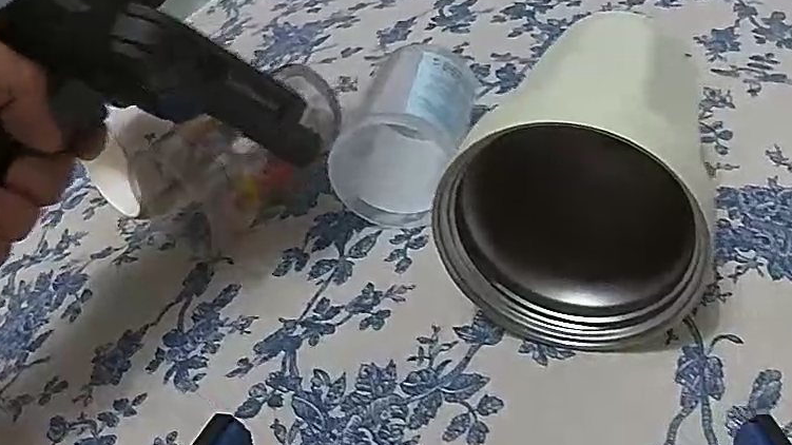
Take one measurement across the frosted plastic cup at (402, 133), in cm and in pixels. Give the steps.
Physical span ≈ 9.0 cm
Opposite edges: (363, 218), (441, 50)
Span in pixels = √((441 − 363)² + (218 − 50)²) = 185 px
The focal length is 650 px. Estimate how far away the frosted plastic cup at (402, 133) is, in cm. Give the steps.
Depth = focal length × physical span ÷ span in pixels = 650 × 9.0 ÷ 185 = 31.6 cm
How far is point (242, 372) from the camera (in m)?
0.24
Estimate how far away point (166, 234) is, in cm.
32.7
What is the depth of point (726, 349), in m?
0.22
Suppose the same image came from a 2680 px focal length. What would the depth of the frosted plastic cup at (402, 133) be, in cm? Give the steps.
Depth = focal length × physical span ÷ span in pixels = 2680 × 9.0 ÷ 185 = 130.4 cm
